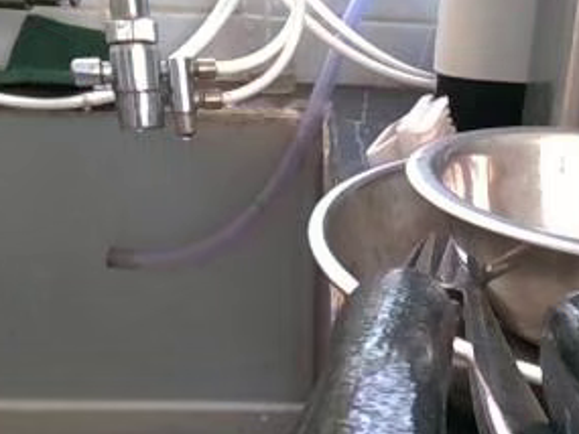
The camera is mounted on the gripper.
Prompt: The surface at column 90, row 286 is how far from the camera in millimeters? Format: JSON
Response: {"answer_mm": 573}

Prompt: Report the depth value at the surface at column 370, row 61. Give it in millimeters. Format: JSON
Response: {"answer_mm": 489}

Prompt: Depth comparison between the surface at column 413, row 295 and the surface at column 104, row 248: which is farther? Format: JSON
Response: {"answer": "surface at column 104, row 248"}

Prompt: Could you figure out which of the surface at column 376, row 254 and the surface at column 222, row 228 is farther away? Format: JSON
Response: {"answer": "surface at column 222, row 228"}

